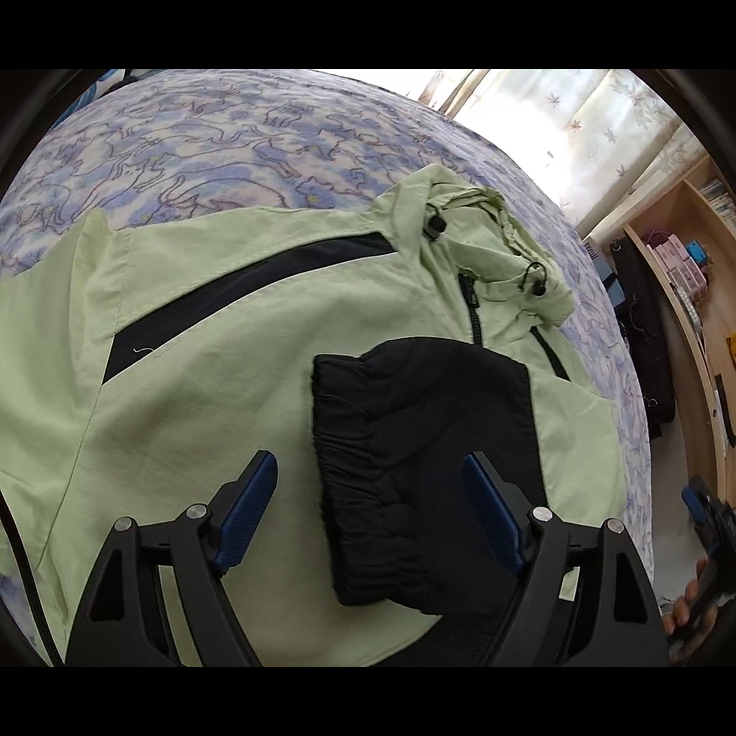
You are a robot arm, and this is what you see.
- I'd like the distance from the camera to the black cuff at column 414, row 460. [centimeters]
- 14.6 cm
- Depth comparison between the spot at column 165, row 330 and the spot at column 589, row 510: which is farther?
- the spot at column 589, row 510
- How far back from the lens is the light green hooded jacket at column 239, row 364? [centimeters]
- 12.4 cm
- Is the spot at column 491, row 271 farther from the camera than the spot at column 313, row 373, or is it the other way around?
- the spot at column 491, row 271
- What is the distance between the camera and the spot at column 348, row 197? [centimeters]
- 23.0 cm
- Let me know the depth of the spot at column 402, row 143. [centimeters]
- 33.1 cm
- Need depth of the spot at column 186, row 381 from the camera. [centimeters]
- 10.9 cm
